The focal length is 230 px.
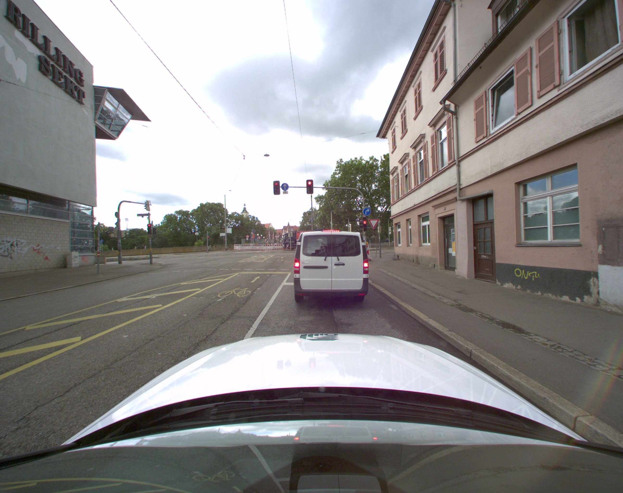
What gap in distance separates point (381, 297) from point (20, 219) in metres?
20.4

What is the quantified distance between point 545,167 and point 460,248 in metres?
4.13

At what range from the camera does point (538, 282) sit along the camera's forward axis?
6198mm

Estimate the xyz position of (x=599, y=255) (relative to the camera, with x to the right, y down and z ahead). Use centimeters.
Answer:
(589, 21, 484)

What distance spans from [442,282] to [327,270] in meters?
5.09

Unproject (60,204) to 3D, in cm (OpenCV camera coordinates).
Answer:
(-1775, -278, 1620)

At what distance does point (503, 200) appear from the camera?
7250 mm

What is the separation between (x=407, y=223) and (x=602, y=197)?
11.4 metres

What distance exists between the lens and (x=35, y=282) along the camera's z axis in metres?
11.0

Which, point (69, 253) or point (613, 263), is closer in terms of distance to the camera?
point (613, 263)

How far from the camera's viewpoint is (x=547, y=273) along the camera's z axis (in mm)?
5918

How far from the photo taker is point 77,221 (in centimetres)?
1748

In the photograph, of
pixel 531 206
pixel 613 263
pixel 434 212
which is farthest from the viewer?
pixel 434 212

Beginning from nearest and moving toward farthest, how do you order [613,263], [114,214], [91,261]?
[613,263]
[91,261]
[114,214]

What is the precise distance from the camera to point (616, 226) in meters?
4.56

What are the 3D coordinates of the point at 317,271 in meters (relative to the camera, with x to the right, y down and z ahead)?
(0.04, 0.62, 5.52)

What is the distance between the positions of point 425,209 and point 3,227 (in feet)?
75.0

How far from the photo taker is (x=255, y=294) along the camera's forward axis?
7.07 meters

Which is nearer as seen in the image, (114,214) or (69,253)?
(69,253)

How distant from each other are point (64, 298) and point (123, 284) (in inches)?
97.8

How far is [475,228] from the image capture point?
8.91 m

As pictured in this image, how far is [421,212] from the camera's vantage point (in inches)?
527

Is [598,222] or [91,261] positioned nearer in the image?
[598,222]
